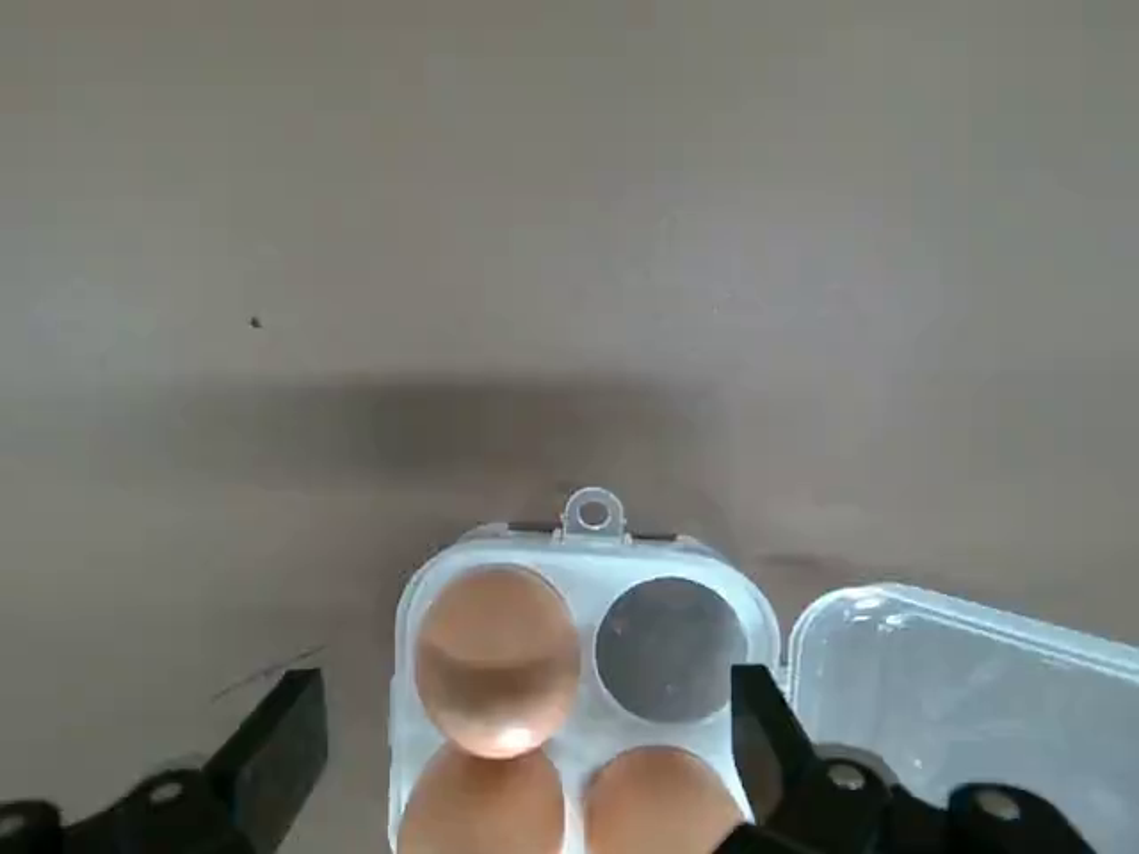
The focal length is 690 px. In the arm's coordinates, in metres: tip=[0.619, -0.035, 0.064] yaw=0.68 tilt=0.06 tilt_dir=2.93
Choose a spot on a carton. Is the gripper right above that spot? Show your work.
Carton: at (589, 532)
Where the gripper would land: (540, 645)
Error right in the picture: about 0.012 m
Error up in the picture: about 0.024 m
Picture right, in the arm's axes = (cos(yaw), sin(yaw)) = (cos(0.68), sin(0.68)) = (0.778, 0.629)
Picture up, in the arm's axes = (-sin(yaw), cos(yaw)) = (-0.629, 0.778)
Move = error right * picture right + error up * picture up = 0.012 * (0.778, 0.629) + 0.024 * (-0.629, 0.778) = (-0.006, 0.026) m
Target = tip + move = (0.619, -0.035) + (-0.006, 0.026) = (0.613, -0.009) m
Distance to move = sqrt((-0.006)^2 + 0.026^2) = 0.027 m
Lined up (within 0.02 m)? 0.027 >= 0.02, so no
